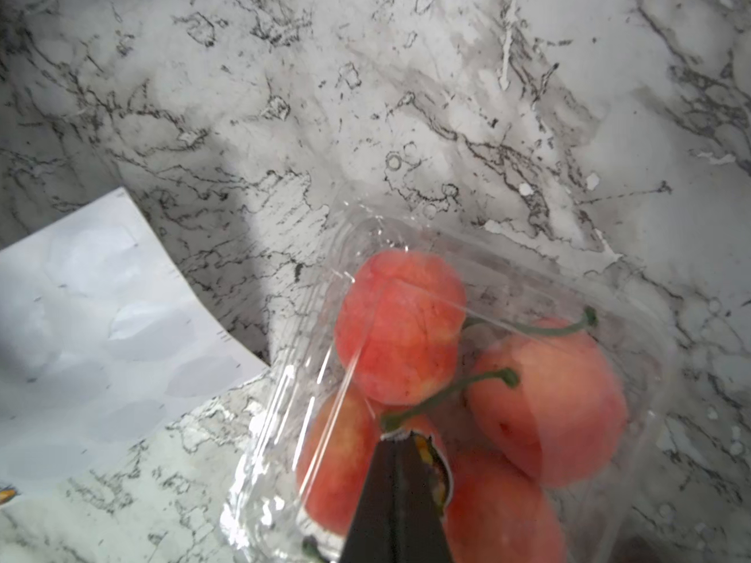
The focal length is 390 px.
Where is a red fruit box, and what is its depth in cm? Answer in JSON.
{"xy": [442, 364], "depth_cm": 10.2}
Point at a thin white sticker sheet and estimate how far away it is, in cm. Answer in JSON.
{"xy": [68, 368], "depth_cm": 13.9}
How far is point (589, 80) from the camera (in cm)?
14.0
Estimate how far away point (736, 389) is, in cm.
13.9
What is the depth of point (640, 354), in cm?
14.0
